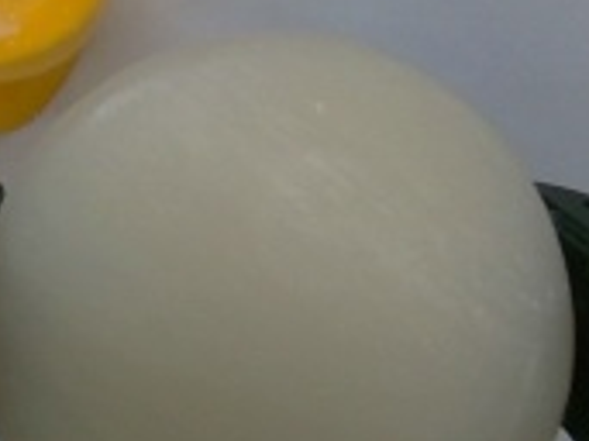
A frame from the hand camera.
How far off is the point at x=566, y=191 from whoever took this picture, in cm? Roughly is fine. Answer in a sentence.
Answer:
In camera coordinates, the point at x=566, y=191 has a depth of 10 cm.
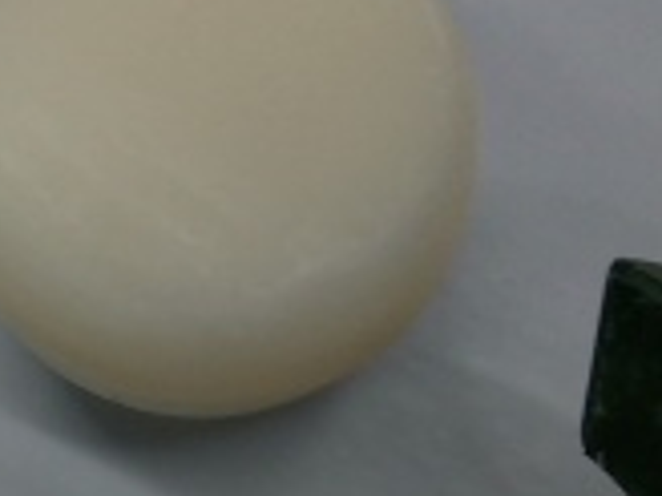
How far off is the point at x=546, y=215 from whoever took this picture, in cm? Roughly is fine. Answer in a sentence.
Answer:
In camera coordinates, the point at x=546, y=215 has a depth of 14 cm.
